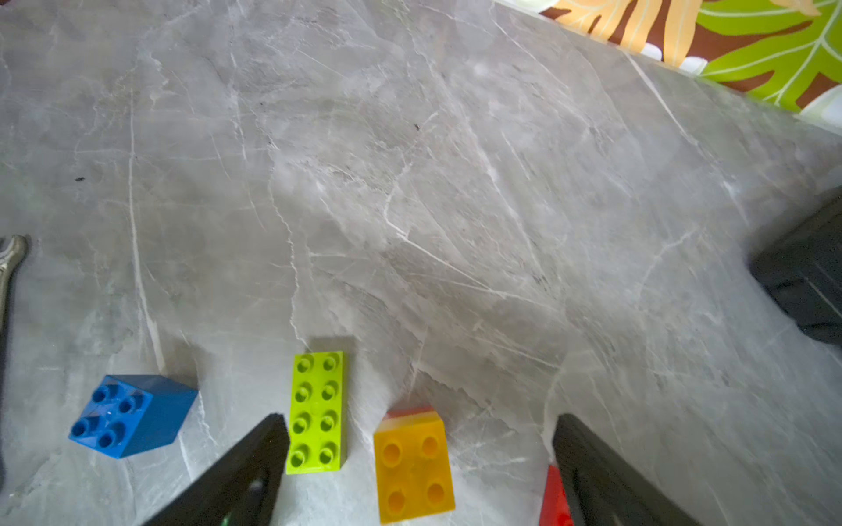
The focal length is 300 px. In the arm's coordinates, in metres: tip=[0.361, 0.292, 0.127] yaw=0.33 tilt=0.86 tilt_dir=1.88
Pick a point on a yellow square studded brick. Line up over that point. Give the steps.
Yellow square studded brick: pixel (412, 469)
Spot straight below the gripper: (418, 421)
Error right in the picture: about -0.003 m
Error up in the picture: about -0.017 m
Picture right, in the arm's axes = (cos(yaw), sin(yaw)) = (cos(0.33), sin(0.33)) = (0.946, 0.324)
Picture up, in the arm's axes = (-sin(yaw), cos(yaw)) = (-0.324, 0.946)
Move = error right * picture right + error up * picture up = -0.003 * (0.946, 0.324) + (-0.017) * (-0.324, 0.946) = (0.003, -0.017) m
Goal = tip + move = (0.361, 0.292) + (0.003, -0.017) = (0.364, 0.275) m
Length of the move = sqrt(0.003^2 + (-0.017)^2) = 0.017 m
Lined up already (within 0.02 m)? 0.017 < 0.02, so yes
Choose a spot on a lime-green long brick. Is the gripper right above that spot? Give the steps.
Lime-green long brick: pixel (317, 411)
Spot straight below the gripper: (418, 421)
Error right in the picture: about -0.061 m
Error up in the picture: about 0.000 m
Picture right, in the arm's axes = (cos(yaw), sin(yaw)) = (cos(0.33), sin(0.33)) = (0.946, 0.324)
Picture up, in the arm's axes = (-sin(yaw), cos(yaw)) = (-0.324, 0.946)
Move = error right * picture right + error up * picture up = -0.061 * (0.946, 0.324) + 0.000 * (-0.324, 0.946) = (-0.058, -0.020) m
Goal = tip + move = (0.361, 0.292) + (-0.058, -0.020) = (0.303, 0.272) m
Length of the move = sqrt((-0.058)^2 + (-0.020)^2) = 0.061 m
Lined up (within 0.02 m)? 0.061 >= 0.02, so no
